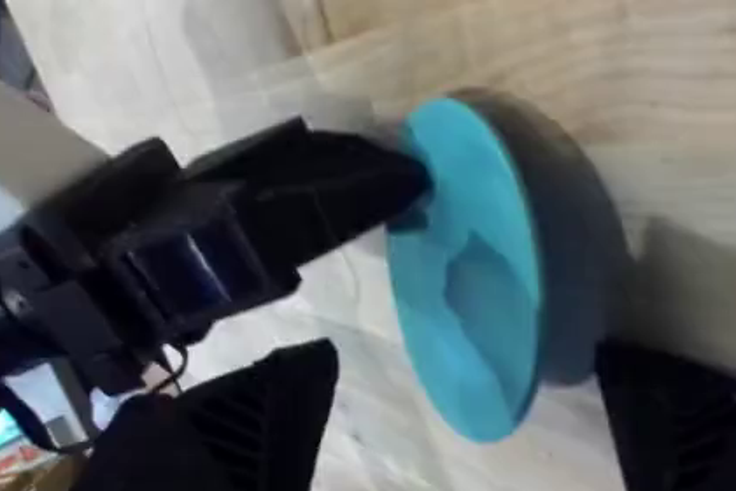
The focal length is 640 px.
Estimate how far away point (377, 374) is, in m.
0.354
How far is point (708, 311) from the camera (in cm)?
17.4
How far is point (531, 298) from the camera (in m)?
0.186
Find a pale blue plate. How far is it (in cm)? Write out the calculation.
Position in the image: (463, 244)
Edge pixels: (449, 98), (482, 440)
Apparent span = √((482 - 449)² + (440 - 98)²) = 344 px
True span ≈ 11.4 cm
Distance = focal length · true span / apparent span = 640 · 11.4 / 344 = 21.2 cm
